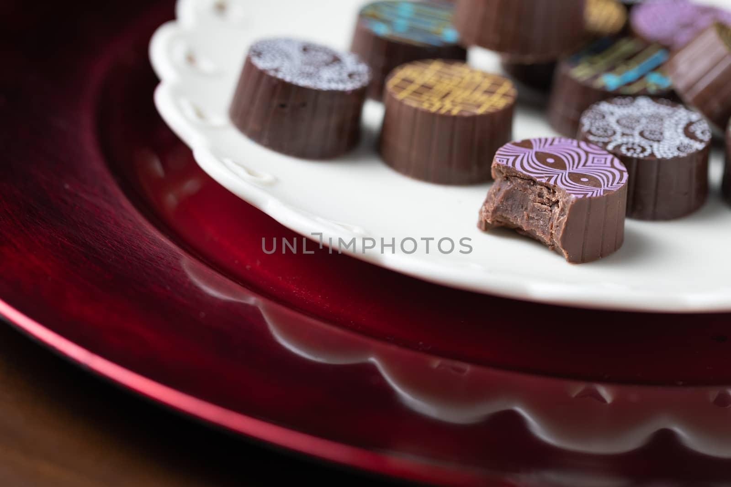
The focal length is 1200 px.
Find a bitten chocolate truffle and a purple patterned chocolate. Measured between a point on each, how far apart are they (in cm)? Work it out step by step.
Bitten chocolate truffle: pixel (559, 196), depth ≈ 24.7 cm
Purple patterned chocolate: pixel (566, 165), depth ≈ 25.4 cm
Offset in the image plane ≈ 0.7 cm
Depth offset = 25.4 − 24.7 = 0.7 cm
Straight-line distance = √(offset in the image plane² + depth offset²) = √(0.7² + 0.7²) = 1.0 cm
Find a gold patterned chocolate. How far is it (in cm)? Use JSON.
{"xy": [449, 88], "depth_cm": 28.4}
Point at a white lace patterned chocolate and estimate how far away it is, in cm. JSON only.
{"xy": [645, 128], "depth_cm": 27.4}
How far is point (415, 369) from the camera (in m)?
0.222
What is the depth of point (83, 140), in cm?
27.6
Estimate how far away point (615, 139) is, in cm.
27.0
